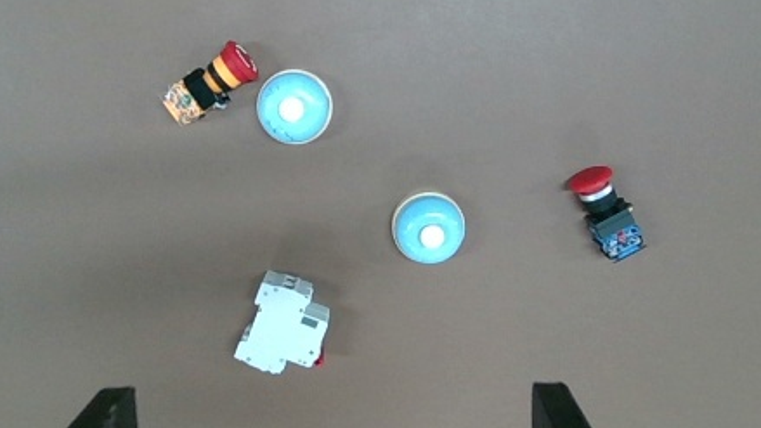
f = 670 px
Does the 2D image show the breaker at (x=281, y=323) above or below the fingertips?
above
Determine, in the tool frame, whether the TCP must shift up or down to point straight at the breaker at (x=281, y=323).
down
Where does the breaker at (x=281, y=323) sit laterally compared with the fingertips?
6.8 cm left
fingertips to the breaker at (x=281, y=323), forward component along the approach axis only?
39.5 cm
